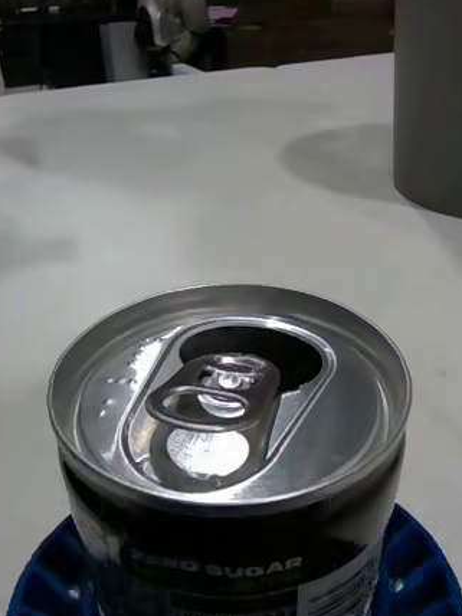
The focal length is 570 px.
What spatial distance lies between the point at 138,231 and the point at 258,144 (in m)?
0.217

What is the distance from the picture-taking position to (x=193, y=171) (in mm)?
481

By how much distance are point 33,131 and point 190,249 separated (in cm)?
35.7

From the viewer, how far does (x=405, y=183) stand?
0.412 m

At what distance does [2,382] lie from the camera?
9.45 inches

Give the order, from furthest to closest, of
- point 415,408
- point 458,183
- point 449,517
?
point 458,183, point 415,408, point 449,517

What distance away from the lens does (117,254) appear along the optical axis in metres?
0.348

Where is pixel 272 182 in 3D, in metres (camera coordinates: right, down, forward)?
(0.033, -0.100, 0.453)

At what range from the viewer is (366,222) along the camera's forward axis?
379 mm

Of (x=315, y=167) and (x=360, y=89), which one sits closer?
(x=315, y=167)

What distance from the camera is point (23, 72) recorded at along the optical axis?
6.980 ft

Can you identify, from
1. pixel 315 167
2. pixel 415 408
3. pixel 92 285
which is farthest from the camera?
pixel 315 167

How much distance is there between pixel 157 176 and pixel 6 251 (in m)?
0.163

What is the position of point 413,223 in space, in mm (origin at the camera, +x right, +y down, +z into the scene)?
(121, -56, 375)

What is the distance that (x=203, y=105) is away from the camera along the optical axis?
691 millimetres

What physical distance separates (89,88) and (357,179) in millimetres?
521

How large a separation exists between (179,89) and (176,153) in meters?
0.296

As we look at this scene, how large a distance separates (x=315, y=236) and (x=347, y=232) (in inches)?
0.84

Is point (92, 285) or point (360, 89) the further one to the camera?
point (360, 89)

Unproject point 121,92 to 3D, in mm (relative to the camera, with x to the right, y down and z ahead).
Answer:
(-150, -295, 779)

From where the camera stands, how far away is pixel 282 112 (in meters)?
0.645

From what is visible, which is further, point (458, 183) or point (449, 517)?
point (458, 183)

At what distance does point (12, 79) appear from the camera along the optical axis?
2136 millimetres
